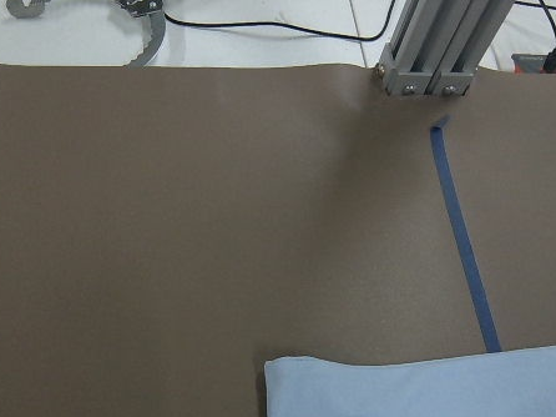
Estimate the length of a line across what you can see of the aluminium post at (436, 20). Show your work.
Real size ≈ 6.6 cm
Opposite edges: (406, 5), (487, 46)
Size in pixels = √((487 − 406)² + (46 − 5)²) = 91 px
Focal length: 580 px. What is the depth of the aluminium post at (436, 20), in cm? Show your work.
Distance = focal length × real size / size in pixels = 580 × 6.6 / 91 = 42.1 cm
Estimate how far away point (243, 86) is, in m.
0.431
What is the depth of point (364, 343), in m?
0.356
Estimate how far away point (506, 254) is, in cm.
39.8
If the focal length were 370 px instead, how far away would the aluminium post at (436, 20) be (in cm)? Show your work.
Distance = focal length × real size / size in pixels = 370 × 6.6 / 91 = 26.8 cm
